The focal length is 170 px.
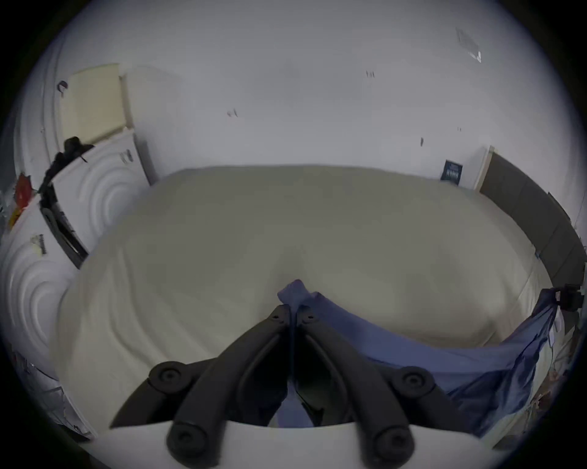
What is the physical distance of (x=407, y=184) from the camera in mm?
638

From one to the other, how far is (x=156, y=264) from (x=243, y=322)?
0.281m

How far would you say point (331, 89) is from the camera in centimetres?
57.8

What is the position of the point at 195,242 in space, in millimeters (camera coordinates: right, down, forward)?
(-248, 18, 393)

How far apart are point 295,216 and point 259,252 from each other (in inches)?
5.96

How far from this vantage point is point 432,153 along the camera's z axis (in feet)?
2.291

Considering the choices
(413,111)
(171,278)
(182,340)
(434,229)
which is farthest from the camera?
(413,111)

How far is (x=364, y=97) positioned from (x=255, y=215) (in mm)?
721

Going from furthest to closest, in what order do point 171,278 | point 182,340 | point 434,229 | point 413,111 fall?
point 413,111 → point 434,229 → point 171,278 → point 182,340

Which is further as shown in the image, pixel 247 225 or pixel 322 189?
pixel 322 189

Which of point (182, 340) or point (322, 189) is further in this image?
point (322, 189)

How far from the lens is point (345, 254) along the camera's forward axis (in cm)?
35.8

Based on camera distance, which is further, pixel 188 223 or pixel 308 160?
pixel 308 160

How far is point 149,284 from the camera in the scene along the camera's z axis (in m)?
0.293

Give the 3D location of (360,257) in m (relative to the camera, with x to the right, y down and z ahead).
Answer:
(0.141, 0.047, 0.351)

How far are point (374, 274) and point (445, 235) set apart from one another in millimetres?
315

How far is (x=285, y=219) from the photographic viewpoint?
0.450m

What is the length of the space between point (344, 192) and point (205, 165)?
0.768 m

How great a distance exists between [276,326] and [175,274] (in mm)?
347

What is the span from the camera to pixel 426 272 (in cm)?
30.8

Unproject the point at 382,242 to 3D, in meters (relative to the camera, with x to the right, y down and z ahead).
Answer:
(0.211, 0.018, 0.380)

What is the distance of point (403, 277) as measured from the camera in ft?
1.004

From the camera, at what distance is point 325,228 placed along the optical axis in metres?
0.422
